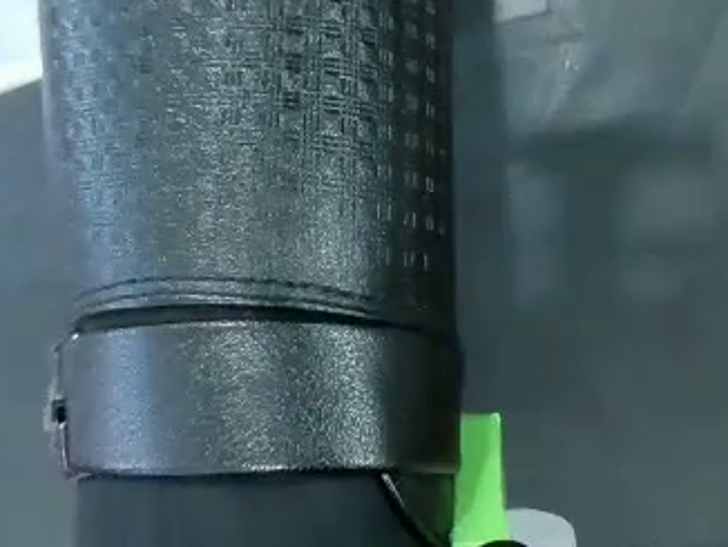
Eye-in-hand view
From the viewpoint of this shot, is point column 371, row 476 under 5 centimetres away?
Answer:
No.
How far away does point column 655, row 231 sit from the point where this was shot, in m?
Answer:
Roughly 0.252 metres.
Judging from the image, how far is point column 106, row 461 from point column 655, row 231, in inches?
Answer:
Around 7.8 inches.
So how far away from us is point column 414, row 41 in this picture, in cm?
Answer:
It's about 12.1 centimetres away.
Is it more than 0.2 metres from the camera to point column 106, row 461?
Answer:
No.
